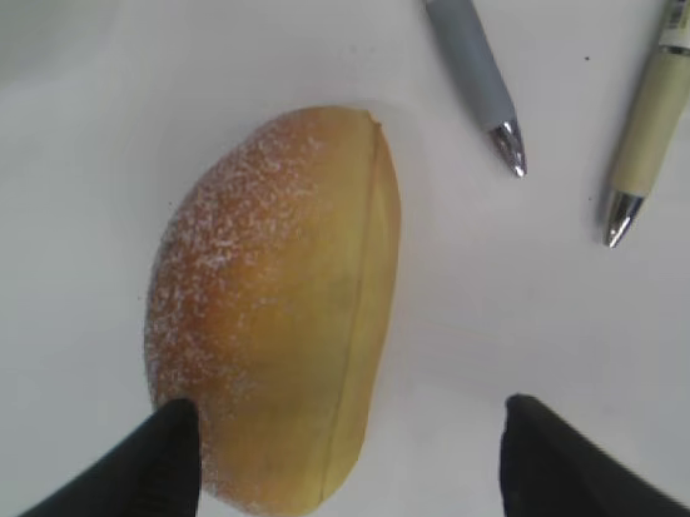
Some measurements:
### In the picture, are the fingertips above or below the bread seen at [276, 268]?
Below.

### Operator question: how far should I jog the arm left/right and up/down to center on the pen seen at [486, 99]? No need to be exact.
38 mm to the right; 58 mm up.

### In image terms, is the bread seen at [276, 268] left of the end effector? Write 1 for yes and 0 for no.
1

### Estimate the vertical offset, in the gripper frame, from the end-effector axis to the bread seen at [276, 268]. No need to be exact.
26 mm up.

